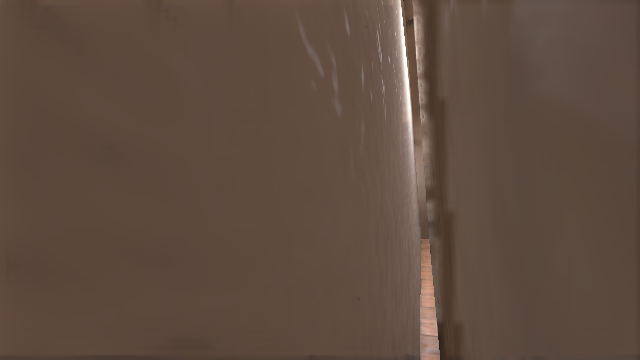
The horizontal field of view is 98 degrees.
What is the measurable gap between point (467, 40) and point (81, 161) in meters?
0.108

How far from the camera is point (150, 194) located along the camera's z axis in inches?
2.76

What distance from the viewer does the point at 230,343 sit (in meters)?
0.094

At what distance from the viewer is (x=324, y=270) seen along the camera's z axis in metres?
0.183

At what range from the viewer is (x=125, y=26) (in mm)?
67

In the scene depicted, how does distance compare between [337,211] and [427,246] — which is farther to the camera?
[427,246]

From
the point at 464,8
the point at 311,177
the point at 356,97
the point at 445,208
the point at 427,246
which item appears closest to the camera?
the point at 464,8

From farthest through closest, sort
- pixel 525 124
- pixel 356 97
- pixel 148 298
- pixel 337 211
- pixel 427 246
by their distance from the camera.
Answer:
1. pixel 427 246
2. pixel 356 97
3. pixel 337 211
4. pixel 148 298
5. pixel 525 124

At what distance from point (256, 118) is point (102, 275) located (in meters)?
0.077

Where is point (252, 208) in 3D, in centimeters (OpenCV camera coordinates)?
(-2.7, 1.1, 11.1)

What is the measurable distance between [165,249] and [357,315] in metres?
0.222

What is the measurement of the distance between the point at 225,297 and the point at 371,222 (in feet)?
0.901

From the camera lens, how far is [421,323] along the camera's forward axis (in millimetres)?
1420

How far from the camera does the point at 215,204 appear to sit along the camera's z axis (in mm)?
92

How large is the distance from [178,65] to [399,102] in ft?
3.482

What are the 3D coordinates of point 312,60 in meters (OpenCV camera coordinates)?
(-0.005, -0.080, 0.188)

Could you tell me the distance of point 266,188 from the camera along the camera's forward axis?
122 mm

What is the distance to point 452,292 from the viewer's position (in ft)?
0.747

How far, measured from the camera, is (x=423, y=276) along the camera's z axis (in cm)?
203.3

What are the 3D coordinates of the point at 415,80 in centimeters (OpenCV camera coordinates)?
(104.1, -108.5, 306.8)

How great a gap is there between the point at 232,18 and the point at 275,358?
13.9 centimetres

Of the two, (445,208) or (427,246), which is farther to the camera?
(427,246)

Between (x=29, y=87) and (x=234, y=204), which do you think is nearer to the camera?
(x=29, y=87)
